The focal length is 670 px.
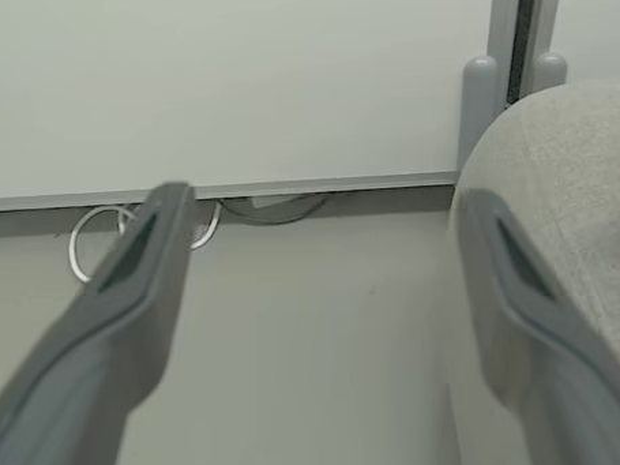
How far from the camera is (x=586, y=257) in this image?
34.5 centimetres

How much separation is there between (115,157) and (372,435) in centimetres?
45.2

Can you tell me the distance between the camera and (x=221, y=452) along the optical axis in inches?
26.13

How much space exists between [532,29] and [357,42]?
0.656 feet

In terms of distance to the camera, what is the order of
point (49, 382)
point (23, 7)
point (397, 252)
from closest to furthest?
point (49, 382), point (23, 7), point (397, 252)

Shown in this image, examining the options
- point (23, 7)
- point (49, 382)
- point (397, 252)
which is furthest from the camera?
point (397, 252)

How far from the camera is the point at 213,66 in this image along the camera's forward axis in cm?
75.1

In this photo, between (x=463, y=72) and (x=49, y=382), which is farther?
(x=463, y=72)

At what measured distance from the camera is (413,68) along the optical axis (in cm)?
75.7

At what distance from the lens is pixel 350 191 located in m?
0.963

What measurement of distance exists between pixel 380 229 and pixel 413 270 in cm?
8.6

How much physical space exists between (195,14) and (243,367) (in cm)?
38.7

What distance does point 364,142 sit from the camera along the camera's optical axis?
2.698 ft

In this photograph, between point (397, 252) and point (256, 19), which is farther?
point (397, 252)

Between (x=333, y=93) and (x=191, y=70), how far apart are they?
166 mm

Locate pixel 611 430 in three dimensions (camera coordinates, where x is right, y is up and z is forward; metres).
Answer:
(0.031, -0.020, 0.069)

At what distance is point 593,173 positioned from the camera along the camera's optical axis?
0.389 m

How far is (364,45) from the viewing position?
73.7cm

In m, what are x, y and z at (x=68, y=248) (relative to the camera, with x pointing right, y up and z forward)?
(-0.325, -0.021, 0.906)

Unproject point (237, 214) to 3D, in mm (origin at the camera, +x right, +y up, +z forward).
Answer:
(-103, 26, 936)

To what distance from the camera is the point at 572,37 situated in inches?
28.87
